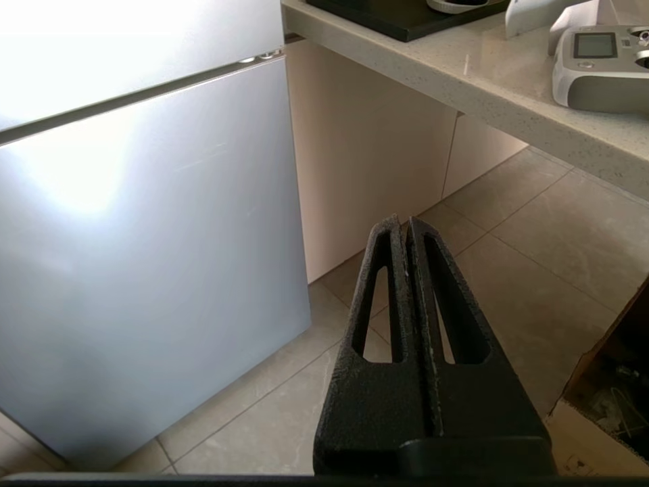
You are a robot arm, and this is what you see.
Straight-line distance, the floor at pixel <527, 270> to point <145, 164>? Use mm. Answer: 1184 millimeters
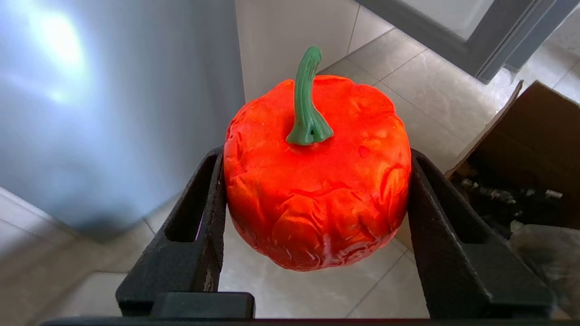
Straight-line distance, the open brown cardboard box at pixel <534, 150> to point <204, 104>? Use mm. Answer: 1152 millimeters
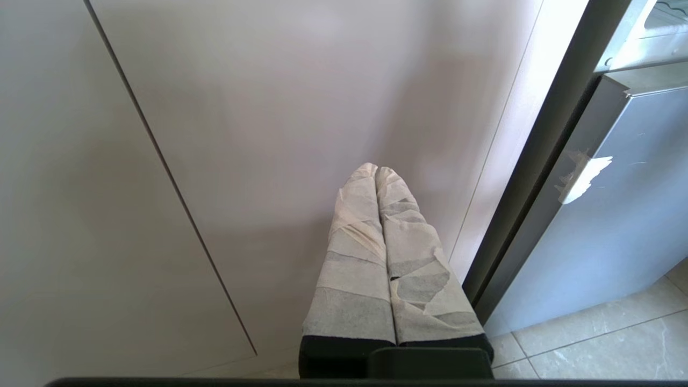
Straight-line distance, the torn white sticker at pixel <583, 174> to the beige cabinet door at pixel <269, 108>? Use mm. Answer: 474 millimeters
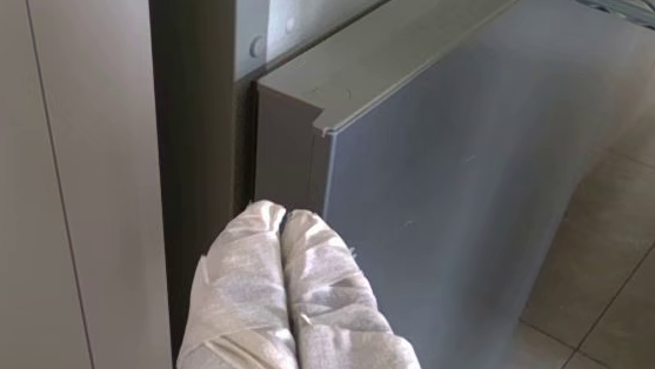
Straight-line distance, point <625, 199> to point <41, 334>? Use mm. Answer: 1434 millimeters
